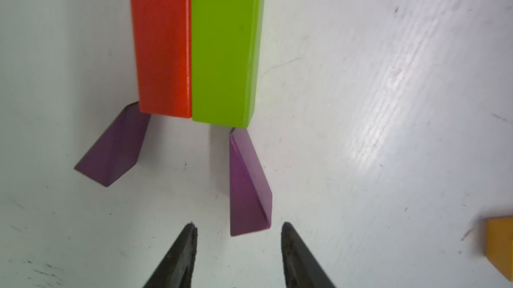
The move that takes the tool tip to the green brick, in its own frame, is 0.5 centimetres left, 9.2 centimetres up and 3.1 centimetres forward.
